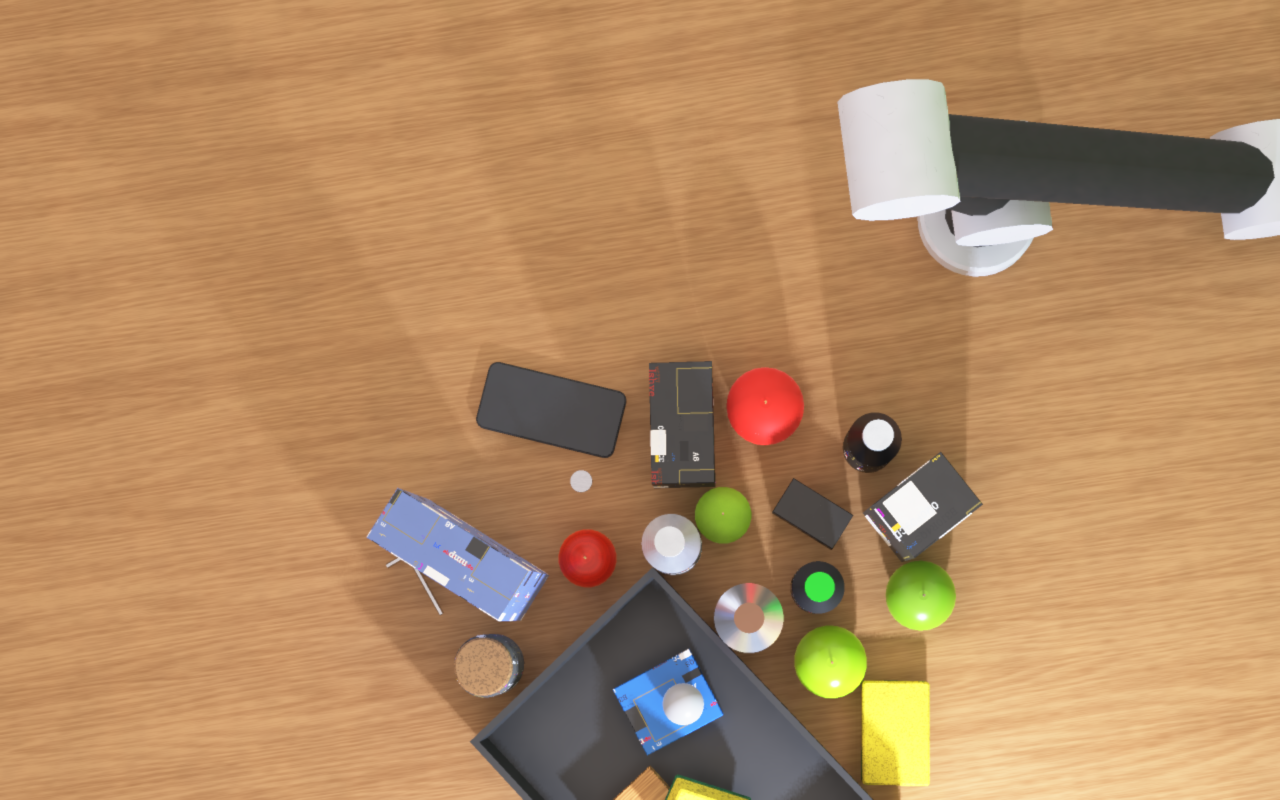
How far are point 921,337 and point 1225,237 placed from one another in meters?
0.331

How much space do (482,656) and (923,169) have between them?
68.5 cm

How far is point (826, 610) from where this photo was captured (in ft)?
6.877

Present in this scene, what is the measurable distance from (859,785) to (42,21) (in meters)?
1.227

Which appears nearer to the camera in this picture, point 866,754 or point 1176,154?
point 1176,154

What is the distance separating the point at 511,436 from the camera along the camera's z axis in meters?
2.210

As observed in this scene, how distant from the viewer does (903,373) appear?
7.209ft

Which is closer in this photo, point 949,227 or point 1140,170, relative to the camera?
point 1140,170

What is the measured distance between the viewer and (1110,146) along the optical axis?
1.931 meters

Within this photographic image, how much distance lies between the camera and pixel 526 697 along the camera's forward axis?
211.8 cm

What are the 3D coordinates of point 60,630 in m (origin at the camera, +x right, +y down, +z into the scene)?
(-0.627, 0.250, 2.210)

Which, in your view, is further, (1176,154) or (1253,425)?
(1253,425)

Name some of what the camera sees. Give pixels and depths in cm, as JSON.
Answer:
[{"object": "box", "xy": [650, 696], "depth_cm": 214.0}]

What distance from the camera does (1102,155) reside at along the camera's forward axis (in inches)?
75.64

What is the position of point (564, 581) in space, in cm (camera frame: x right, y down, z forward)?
(-8.1, 19.5, 219.1)

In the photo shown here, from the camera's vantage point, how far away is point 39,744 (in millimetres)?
2199

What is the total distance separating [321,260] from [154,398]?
23.6cm

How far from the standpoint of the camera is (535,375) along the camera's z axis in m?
2.207
